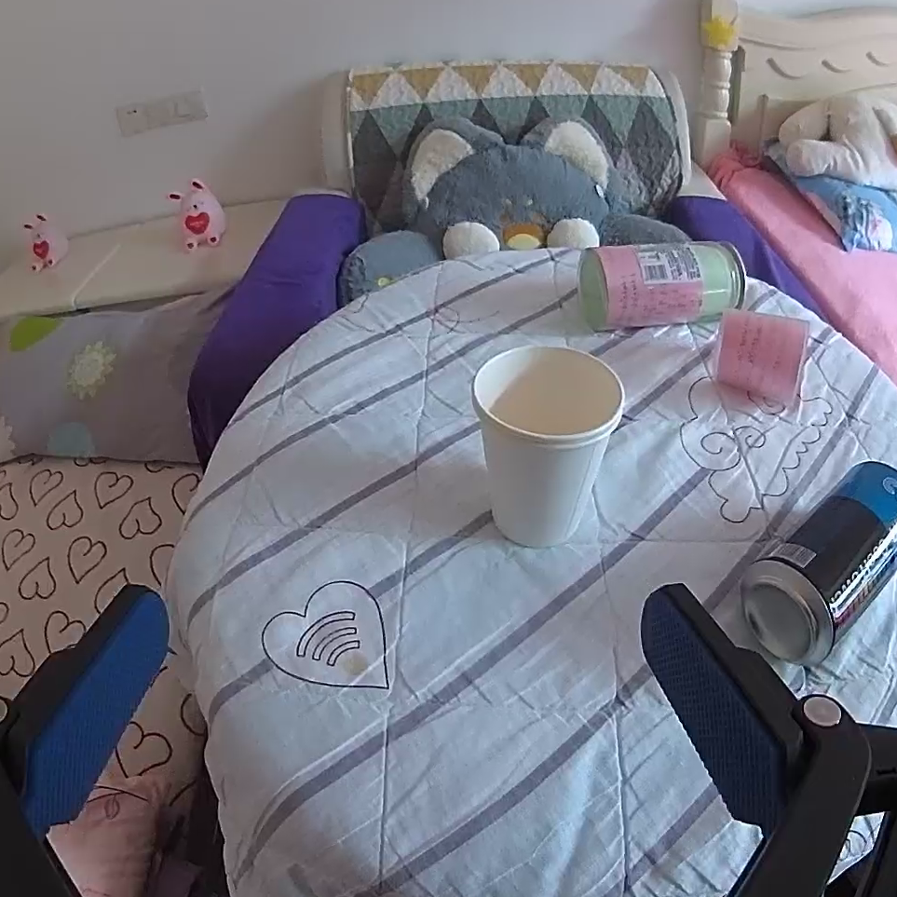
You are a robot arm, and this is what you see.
As a shutter curtain closes across the frame starting from the left, which is hidden last, the plush toy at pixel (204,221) or the white paper cup at pixel (550,405)? -> the white paper cup
Which side of the pink cup at pixel (763,351), right or left in the camera view, faces away from the plush toy? -> right
